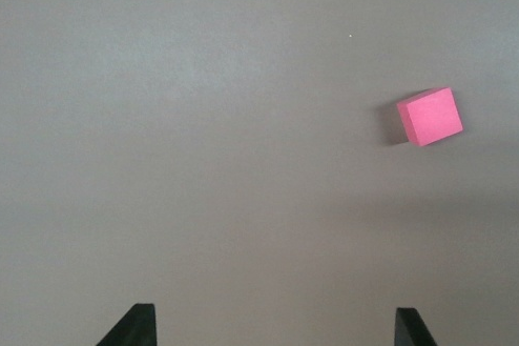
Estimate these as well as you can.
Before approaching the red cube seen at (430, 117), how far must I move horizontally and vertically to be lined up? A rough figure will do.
Right by 17 cm; up by 11 cm.

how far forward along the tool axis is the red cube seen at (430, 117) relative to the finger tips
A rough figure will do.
37 cm.

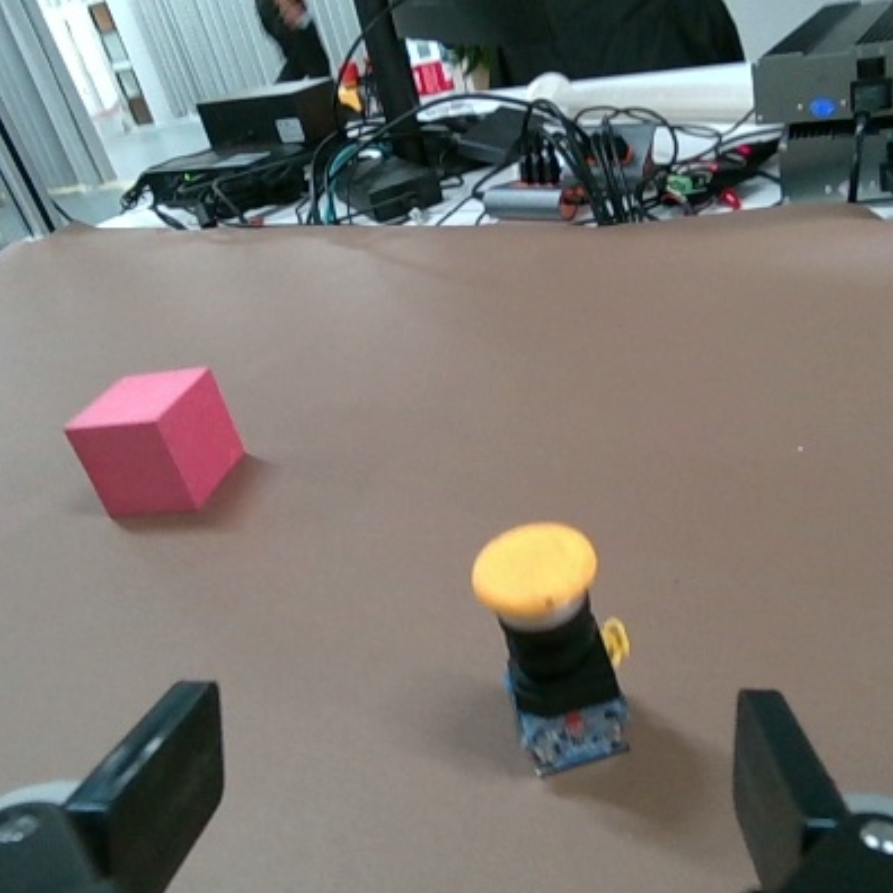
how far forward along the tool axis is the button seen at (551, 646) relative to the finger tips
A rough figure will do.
10 cm.

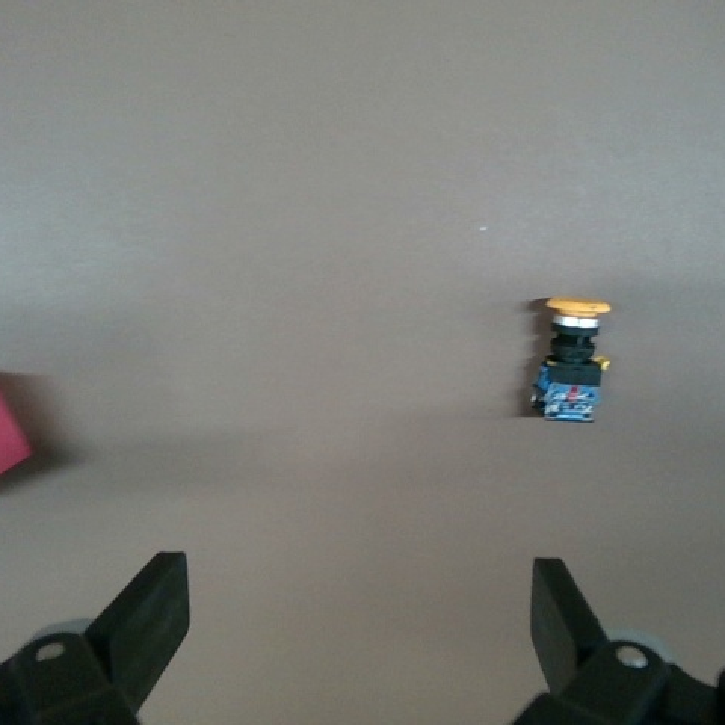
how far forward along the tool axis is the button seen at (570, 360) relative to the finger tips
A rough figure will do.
21 cm.

